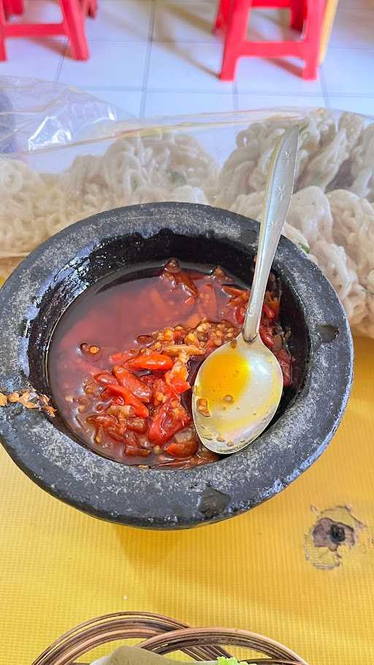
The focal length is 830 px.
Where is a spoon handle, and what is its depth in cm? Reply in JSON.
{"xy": [272, 223], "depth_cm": 37.5}
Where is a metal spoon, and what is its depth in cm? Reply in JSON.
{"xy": [247, 357], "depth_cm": 38.5}
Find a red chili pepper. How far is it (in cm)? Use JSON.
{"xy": [150, 362], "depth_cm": 37.9}
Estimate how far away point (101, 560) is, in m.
0.395
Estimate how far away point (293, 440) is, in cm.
34.3
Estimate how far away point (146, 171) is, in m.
0.515
